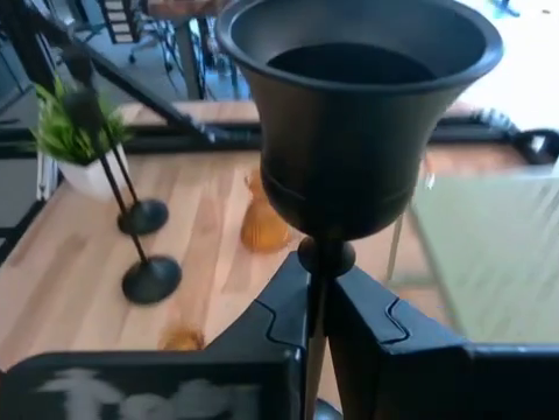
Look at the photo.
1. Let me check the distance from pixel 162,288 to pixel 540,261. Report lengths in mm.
362
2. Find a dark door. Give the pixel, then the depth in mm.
not in view
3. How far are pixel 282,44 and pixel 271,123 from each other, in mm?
29
